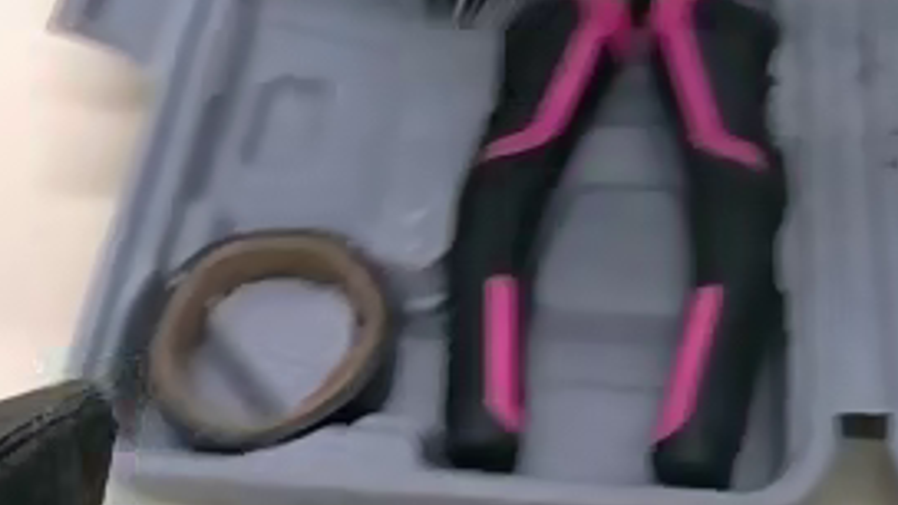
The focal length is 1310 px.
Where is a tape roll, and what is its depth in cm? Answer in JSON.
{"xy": [315, 259], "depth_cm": 22.1}
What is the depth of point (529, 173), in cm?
22.1
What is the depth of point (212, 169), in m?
0.241
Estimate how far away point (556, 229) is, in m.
0.229
